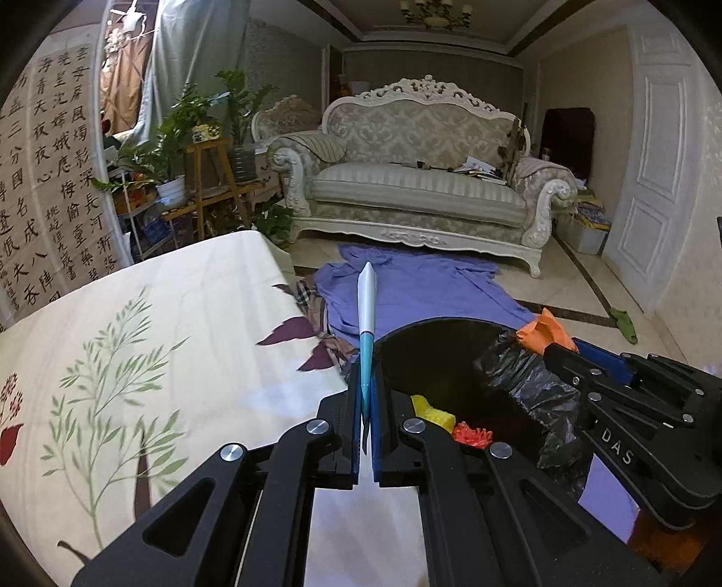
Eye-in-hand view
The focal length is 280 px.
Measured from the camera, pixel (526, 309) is 1.25 m away.
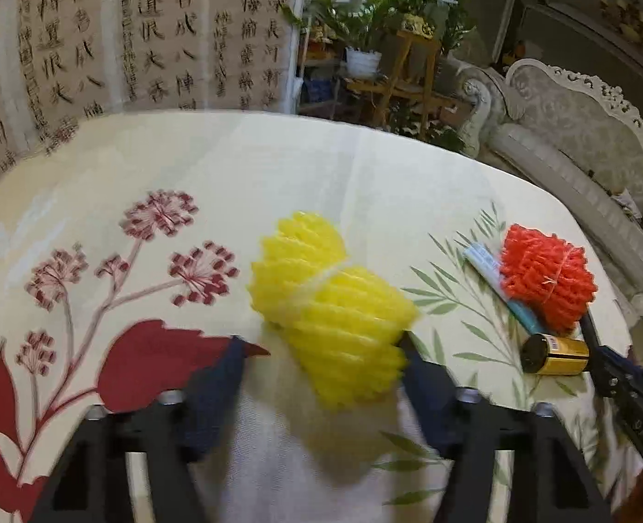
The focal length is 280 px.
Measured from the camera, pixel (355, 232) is 0.18 m away.
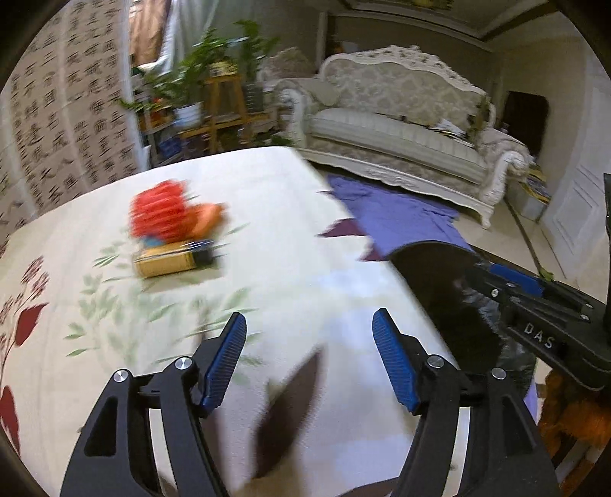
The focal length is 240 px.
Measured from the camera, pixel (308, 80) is 1.43 m away.
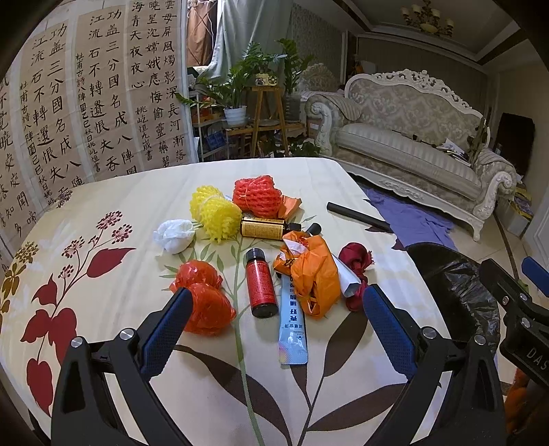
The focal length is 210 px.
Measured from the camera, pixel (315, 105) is 1.52 m away.
